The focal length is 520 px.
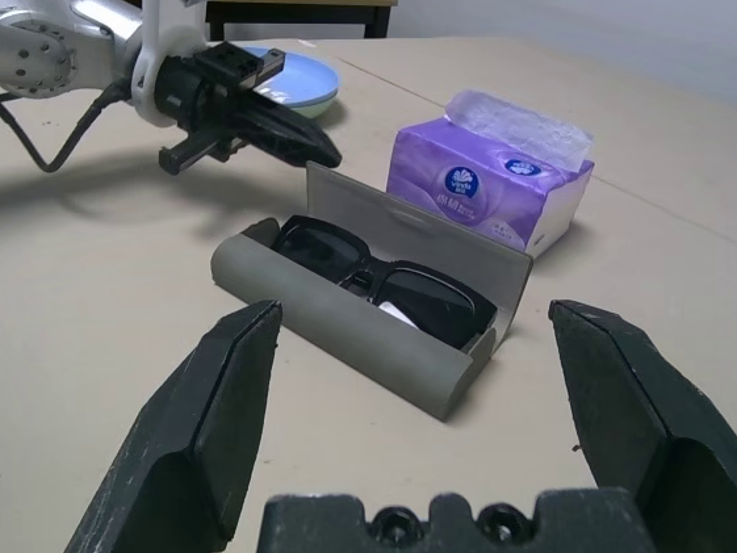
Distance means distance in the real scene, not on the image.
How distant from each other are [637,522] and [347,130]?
1.680 feet

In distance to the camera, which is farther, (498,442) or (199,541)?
(498,442)

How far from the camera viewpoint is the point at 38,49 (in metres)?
0.298

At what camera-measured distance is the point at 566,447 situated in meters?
0.238

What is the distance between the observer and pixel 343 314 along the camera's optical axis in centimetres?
25.7

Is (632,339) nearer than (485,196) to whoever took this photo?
Yes

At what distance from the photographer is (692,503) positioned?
0.077 meters

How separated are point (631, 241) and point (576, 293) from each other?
0.376 ft

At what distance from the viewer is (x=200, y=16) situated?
32.5cm

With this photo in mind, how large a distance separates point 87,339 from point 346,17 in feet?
4.547

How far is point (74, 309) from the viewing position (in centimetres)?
26.1

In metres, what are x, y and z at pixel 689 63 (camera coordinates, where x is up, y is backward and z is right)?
(0.440, -1.064, 0.662)

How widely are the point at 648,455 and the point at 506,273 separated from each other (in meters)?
0.200

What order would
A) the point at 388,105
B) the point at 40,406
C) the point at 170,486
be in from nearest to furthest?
1. the point at 170,486
2. the point at 40,406
3. the point at 388,105

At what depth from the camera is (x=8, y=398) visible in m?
0.211

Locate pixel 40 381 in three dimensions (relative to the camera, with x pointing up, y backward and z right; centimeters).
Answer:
(-4.5, -22.1, -14.2)

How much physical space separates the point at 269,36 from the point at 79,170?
1165 mm

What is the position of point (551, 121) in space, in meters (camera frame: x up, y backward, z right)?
(0.105, -0.352, 0.124)

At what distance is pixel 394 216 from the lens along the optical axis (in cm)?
30.5

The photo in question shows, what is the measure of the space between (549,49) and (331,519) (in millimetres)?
1276

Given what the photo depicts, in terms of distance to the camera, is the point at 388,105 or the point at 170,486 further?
the point at 388,105

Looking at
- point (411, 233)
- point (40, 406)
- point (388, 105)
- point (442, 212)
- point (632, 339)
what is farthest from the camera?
point (388, 105)

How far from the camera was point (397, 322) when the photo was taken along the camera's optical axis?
250mm
